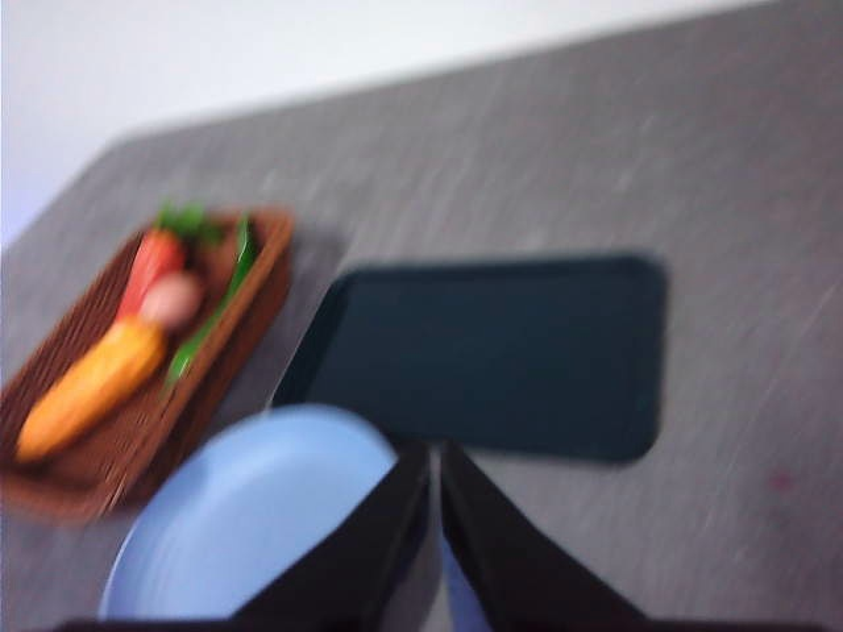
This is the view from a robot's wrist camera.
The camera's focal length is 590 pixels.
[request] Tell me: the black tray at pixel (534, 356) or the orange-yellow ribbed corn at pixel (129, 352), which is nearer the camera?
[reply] The black tray
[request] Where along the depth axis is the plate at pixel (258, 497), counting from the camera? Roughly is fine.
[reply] 40 centimeters
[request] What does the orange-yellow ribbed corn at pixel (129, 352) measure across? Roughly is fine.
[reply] 4 centimeters
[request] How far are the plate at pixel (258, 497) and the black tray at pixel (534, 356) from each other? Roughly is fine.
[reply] 21 centimeters
